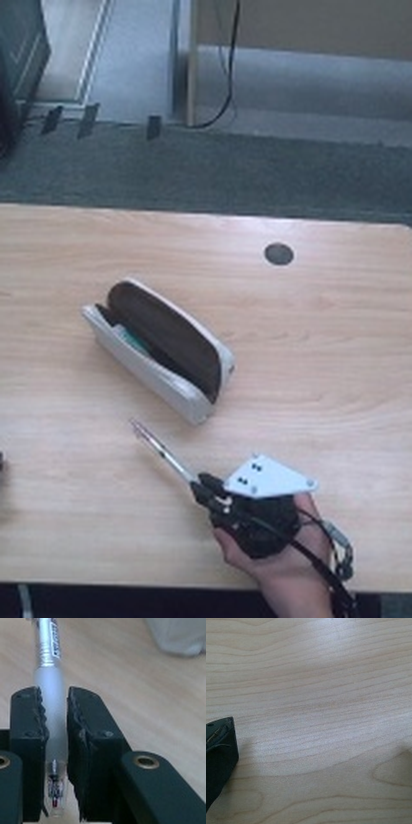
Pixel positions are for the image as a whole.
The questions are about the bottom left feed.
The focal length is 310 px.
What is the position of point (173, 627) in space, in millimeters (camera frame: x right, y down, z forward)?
(36, -50, 172)

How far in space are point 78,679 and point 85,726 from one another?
0.099 metres

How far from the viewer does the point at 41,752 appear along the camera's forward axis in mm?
76

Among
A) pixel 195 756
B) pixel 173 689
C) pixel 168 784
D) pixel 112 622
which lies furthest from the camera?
pixel 112 622

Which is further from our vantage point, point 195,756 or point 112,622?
point 112,622

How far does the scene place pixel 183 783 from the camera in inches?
2.79

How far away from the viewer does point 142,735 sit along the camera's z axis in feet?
0.532

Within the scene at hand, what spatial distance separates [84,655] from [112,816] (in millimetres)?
123

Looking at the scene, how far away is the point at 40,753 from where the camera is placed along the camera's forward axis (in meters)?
0.076

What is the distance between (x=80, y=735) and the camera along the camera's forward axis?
84 millimetres

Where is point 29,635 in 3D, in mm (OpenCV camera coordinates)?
(-48, -56, 194)

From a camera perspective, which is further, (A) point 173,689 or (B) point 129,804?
(A) point 173,689

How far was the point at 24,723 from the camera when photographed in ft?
0.259

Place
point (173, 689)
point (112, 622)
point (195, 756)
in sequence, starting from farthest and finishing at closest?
point (112, 622) > point (173, 689) > point (195, 756)

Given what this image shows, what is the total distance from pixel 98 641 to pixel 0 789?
0.490 ft

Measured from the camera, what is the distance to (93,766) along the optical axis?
0.079 metres

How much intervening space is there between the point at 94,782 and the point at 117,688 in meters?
0.102

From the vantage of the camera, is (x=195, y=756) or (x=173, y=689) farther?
(x=173, y=689)

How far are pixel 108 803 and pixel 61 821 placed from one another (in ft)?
0.196

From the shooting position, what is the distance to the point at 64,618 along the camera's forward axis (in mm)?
205

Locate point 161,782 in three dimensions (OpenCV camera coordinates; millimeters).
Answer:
(11, 12, 70)

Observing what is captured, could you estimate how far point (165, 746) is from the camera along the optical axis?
160mm
